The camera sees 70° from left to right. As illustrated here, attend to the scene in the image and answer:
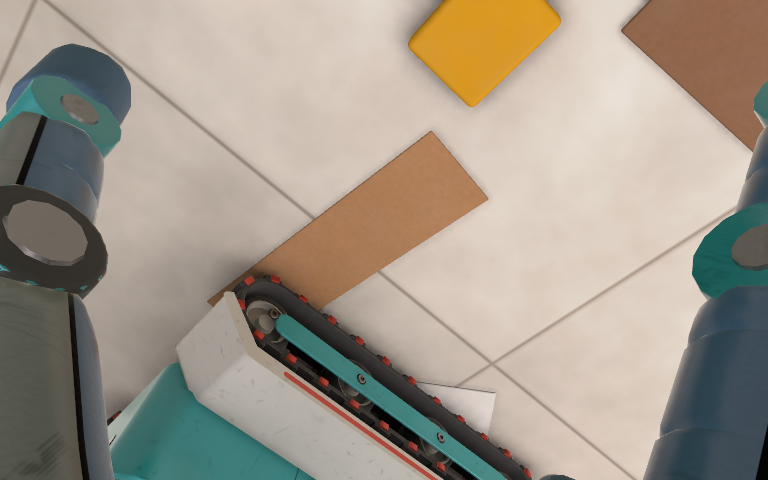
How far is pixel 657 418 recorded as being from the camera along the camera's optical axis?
2.170ft

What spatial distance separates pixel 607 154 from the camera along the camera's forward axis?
50.3 centimetres

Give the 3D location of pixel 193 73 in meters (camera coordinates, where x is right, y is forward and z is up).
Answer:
(-0.180, 0.522, 0.157)

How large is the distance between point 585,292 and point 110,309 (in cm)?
57.5

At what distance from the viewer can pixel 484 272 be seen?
1.934ft

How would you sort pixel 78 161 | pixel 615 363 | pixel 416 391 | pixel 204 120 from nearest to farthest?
pixel 78 161 < pixel 204 120 < pixel 615 363 < pixel 416 391

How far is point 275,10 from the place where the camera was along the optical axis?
48.0 centimetres

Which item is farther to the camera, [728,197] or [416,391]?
[416,391]

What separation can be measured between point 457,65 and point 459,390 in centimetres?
40.0

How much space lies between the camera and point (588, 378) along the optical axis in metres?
0.645

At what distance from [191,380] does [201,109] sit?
27.7cm

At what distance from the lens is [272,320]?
611mm

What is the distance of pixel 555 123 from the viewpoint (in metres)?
0.495

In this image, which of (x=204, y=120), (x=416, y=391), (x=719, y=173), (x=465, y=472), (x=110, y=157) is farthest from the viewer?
(x=465, y=472)

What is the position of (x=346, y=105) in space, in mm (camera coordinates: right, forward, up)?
(-35, 516, 125)

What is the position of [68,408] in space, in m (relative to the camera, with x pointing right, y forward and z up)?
(-0.028, 0.049, -0.015)

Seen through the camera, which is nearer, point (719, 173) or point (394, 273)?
point (719, 173)

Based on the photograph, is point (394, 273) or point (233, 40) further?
point (394, 273)

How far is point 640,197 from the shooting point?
519mm

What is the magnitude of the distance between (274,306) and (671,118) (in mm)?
439

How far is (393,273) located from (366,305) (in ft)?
0.189

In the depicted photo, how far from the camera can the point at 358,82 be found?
0.502 metres
